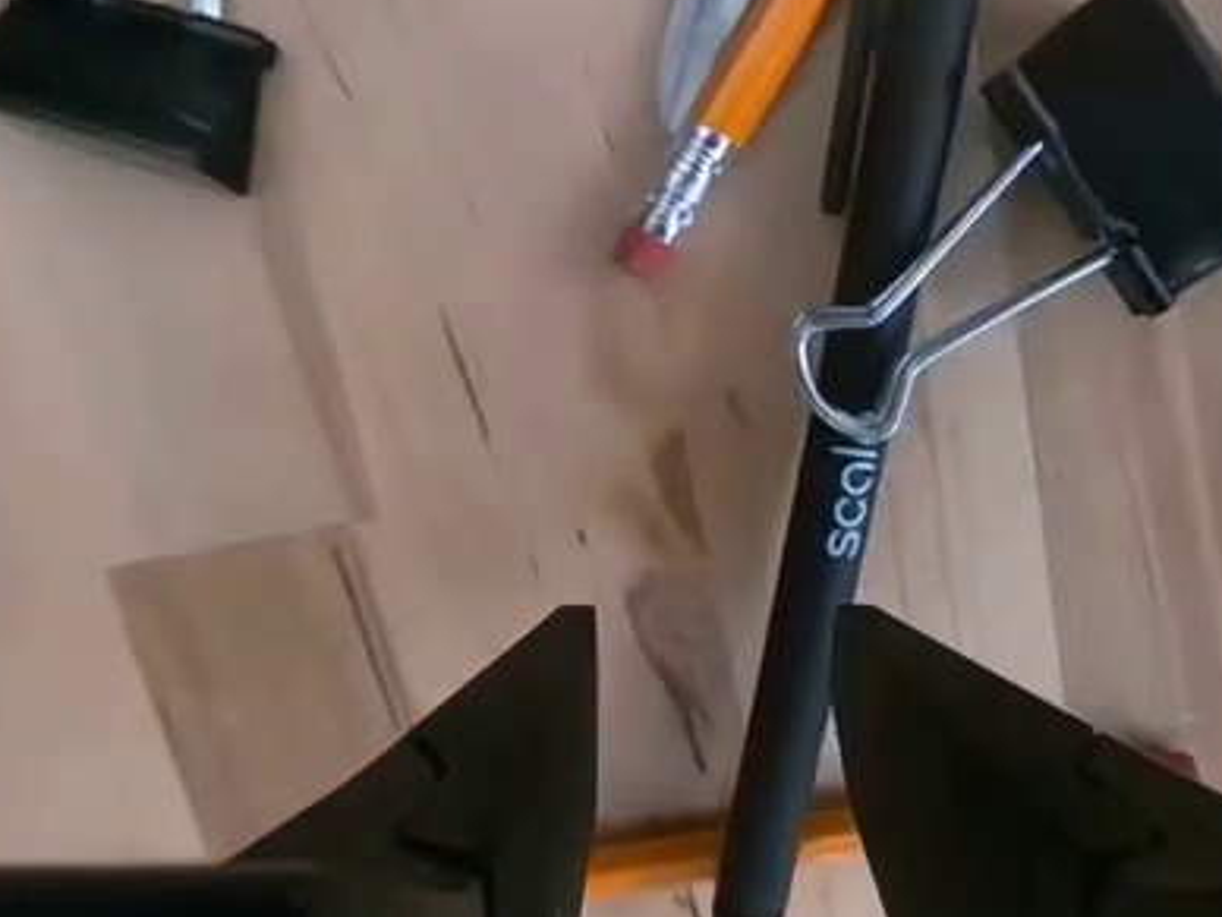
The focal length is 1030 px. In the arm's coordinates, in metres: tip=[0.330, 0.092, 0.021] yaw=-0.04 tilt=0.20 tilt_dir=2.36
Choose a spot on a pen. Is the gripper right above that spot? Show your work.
Pen: pixel (845, 499)
Spot straight below the gripper: (744, 559)
Gap right in the image ≈ 0.013 m
Gap up in the image ≈ 0.012 m
Image right, in the arm's axes = (cos(yaw), sin(yaw)) = (cos(-0.04), sin(-0.04)) = (0.999, -0.040)
Image up, in the arm's axes = (-sin(yaw), cos(yaw)) = (0.040, 0.999)
Move = gap right × image right + gap up × image up = 0.013 × (0.999, -0.040) + 0.012 × (0.040, 0.999) = (0.013, 0.011) m
Target = tip + move = (0.330, 0.092) + (0.013, 0.011) = (0.343, 0.103) m
Distance to move = √(0.013² + 0.011²) = 0.017 m
Lined up (within 0.02 m)? 0.017 < 0.02, so yes
